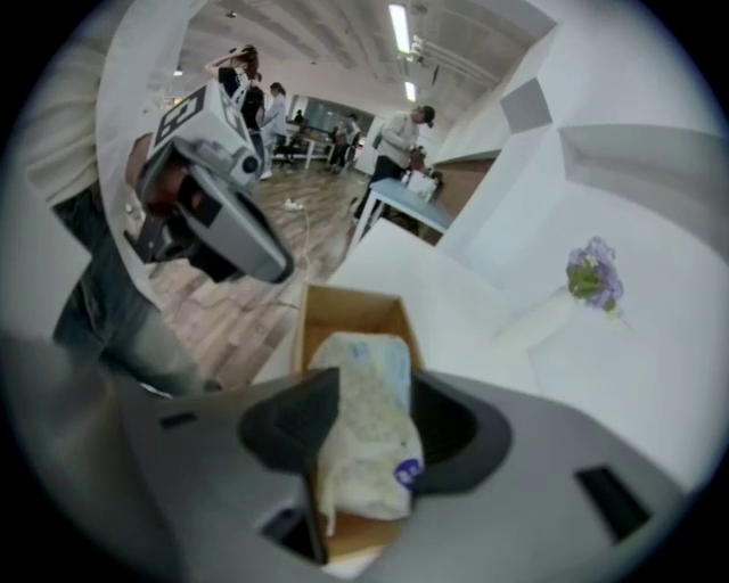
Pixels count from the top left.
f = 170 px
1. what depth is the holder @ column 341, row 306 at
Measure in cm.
20.3 centimetres
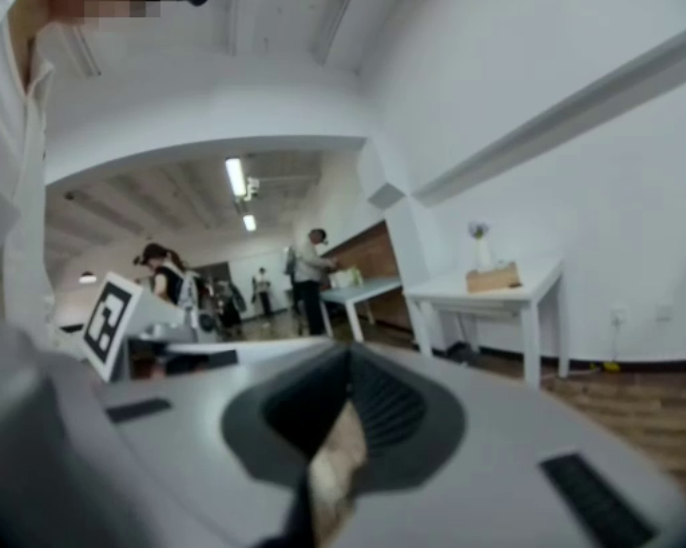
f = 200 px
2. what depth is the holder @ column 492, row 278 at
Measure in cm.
74.0 centimetres
